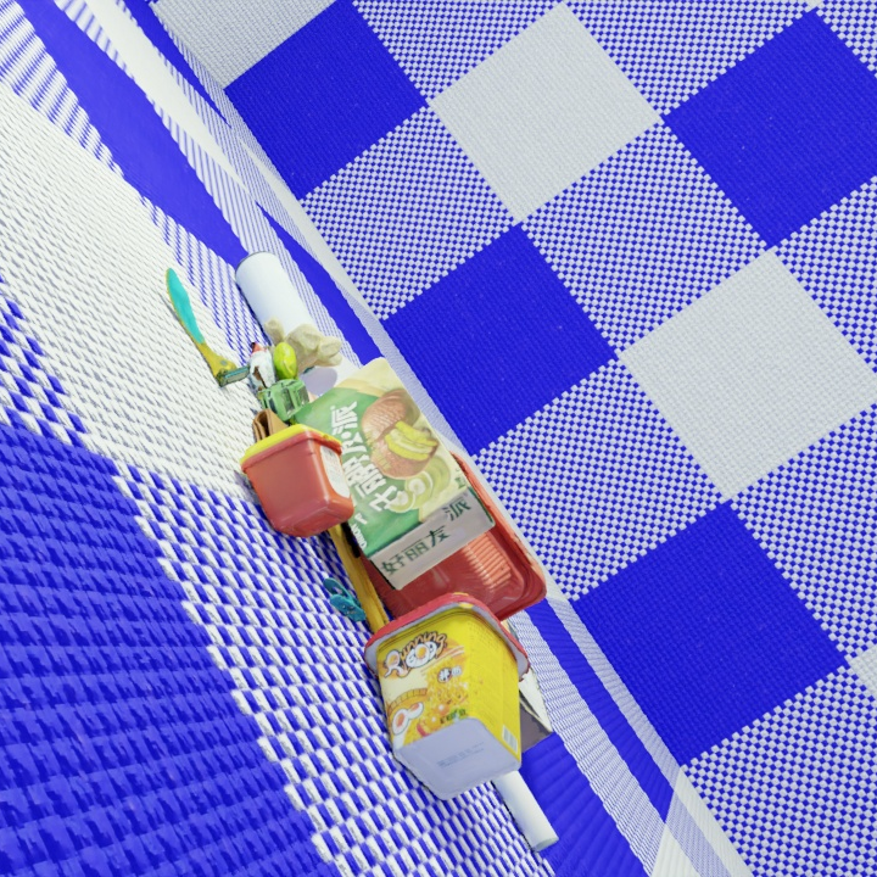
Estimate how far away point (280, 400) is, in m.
1.162
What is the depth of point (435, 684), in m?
0.837
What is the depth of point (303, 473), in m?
1.081
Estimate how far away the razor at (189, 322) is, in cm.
110.9
